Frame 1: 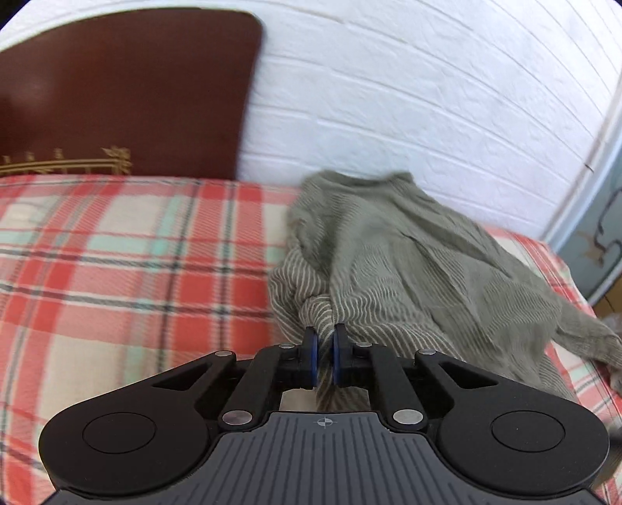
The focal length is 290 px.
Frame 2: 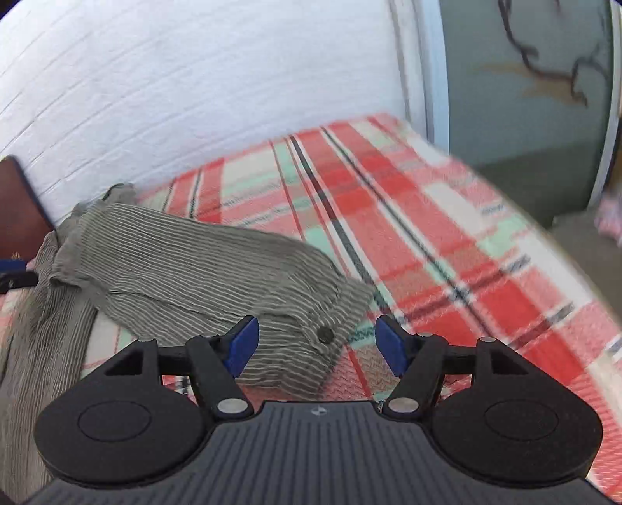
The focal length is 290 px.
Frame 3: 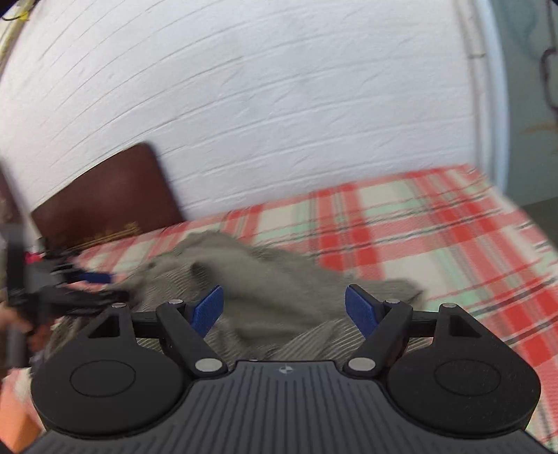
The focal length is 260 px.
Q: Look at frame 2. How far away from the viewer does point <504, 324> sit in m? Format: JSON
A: {"result_m": 0.136}
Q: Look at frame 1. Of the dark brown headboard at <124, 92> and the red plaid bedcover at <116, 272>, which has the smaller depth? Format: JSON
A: {"result": "red plaid bedcover"}
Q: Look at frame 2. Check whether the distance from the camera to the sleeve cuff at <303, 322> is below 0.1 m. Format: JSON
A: {"result": false}
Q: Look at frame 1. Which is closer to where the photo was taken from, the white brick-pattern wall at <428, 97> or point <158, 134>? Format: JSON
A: {"result": "point <158, 134>"}
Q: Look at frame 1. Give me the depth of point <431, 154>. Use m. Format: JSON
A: {"result_m": 0.405}
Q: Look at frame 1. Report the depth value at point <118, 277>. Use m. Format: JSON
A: {"result_m": 0.191}
